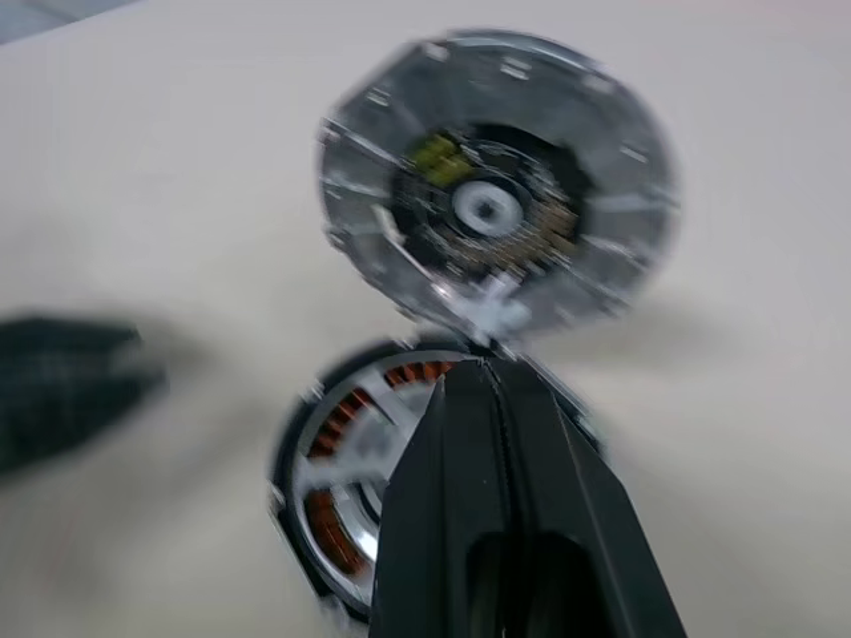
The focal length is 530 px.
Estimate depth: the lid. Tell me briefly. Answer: I'd say 0.141 m.
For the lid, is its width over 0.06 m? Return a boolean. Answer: True
